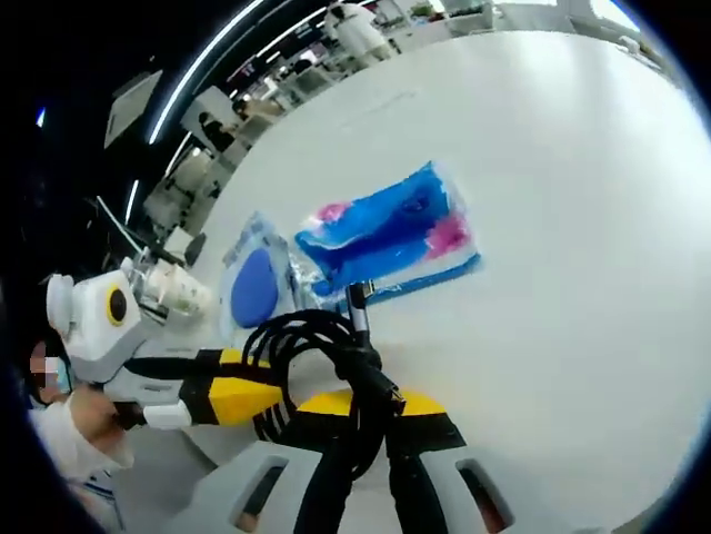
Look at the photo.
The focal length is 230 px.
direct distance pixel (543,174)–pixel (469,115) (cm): 13.8
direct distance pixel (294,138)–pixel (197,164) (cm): 495.0
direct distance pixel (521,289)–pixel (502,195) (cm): 7.8
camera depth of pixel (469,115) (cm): 21.4
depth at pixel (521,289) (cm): 11.8
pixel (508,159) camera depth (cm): 16.0
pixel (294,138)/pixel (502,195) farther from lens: pixel (294,138)
